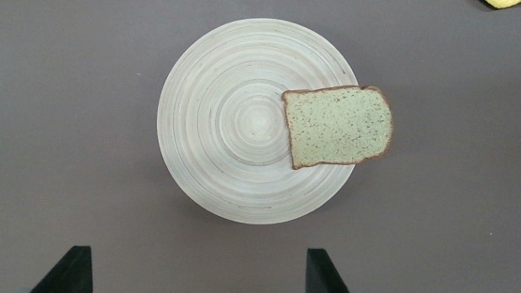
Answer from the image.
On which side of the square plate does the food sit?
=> The plate is round, not square, and the food sits on its right side.
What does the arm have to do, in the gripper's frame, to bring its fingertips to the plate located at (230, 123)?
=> Right 20 mm, then up 20 mm, then forward 389 mm
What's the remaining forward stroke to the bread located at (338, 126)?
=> 341 mm
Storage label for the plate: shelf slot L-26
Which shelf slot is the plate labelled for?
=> Slot L-26
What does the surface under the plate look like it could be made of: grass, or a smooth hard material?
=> A smooth hard material
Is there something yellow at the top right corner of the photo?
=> Yes, partly in view.
